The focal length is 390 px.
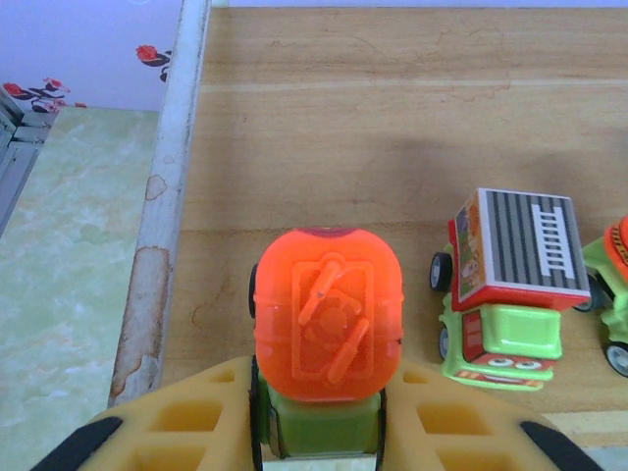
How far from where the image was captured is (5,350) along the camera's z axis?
1.427 ft

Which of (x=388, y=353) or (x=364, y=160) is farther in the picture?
(x=364, y=160)

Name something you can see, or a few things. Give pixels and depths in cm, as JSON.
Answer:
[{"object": "striped-roof car", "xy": [510, 286], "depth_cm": 9.4}, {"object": "orange-topped car", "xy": [328, 314], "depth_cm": 6.1}]

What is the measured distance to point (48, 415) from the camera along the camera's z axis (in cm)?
40.8

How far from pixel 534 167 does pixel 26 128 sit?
2.321 ft

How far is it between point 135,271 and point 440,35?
0.173 metres

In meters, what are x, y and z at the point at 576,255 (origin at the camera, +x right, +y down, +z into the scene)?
(0.067, 0.005, 0.097)

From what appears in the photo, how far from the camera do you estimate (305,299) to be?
0.061 m

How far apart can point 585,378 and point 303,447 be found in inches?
3.97

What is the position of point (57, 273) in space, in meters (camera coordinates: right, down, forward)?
(-0.320, 0.047, 0.476)

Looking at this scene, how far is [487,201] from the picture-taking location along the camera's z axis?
0.343 feet

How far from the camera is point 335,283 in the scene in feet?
0.200

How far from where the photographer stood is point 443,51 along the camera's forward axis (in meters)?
0.181

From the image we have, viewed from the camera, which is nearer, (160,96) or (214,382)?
(214,382)

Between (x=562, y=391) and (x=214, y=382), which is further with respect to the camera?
(x=562, y=391)

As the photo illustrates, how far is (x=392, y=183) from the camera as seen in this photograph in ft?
0.489

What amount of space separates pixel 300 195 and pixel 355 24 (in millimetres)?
102

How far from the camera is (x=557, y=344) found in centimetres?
9.6
